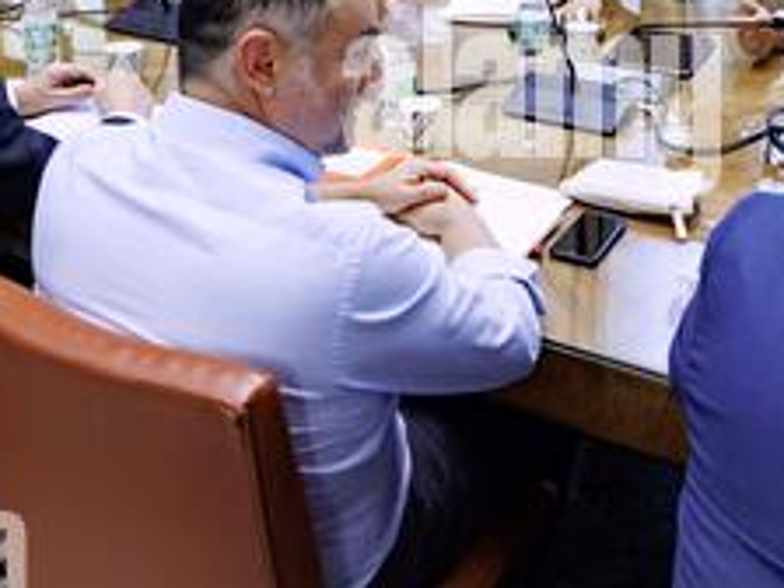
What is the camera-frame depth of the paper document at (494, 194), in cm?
155.3
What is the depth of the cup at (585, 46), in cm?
234.2
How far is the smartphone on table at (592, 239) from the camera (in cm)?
143.9
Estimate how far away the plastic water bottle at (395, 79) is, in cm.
196.6
